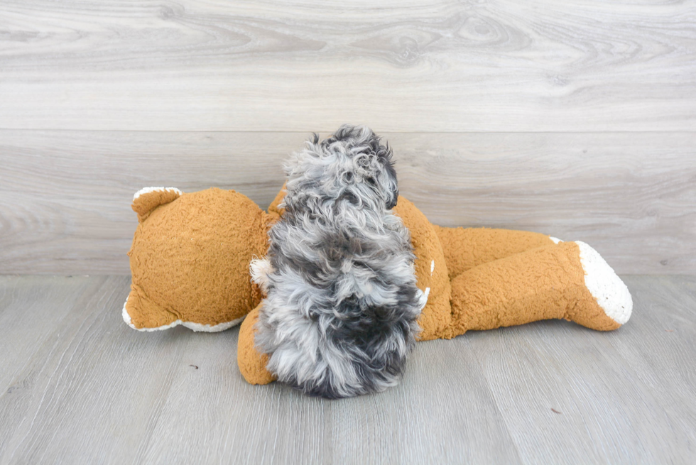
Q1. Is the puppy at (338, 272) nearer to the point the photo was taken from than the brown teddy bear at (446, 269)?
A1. Yes.

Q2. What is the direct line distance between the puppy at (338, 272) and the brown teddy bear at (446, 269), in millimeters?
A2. About 207 millimeters.

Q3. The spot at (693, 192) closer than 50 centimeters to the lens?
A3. No.

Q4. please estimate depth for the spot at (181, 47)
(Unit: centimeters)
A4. About 74.8 centimeters.

